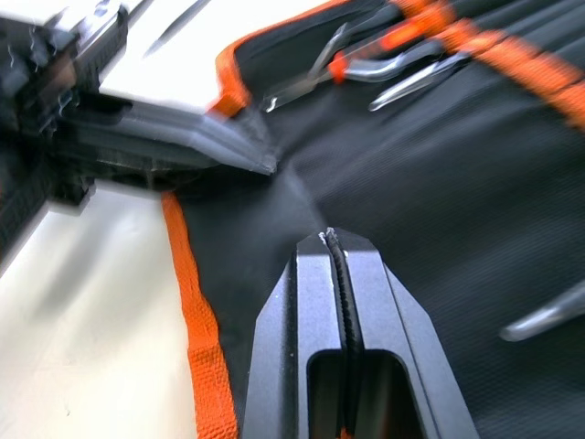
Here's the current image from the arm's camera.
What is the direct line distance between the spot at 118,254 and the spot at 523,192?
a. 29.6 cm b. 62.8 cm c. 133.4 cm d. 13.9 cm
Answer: d
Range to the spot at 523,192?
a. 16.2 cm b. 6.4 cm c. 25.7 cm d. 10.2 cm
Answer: d
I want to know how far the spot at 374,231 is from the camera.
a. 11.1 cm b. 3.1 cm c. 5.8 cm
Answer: a
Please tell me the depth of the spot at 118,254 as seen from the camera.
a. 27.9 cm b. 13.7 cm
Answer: b
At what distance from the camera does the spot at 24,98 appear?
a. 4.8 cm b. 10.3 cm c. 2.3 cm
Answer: b
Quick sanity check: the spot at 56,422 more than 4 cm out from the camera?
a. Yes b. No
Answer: a
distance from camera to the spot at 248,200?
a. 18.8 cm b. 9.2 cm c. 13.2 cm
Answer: c
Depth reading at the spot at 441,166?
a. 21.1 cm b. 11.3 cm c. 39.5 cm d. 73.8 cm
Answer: b
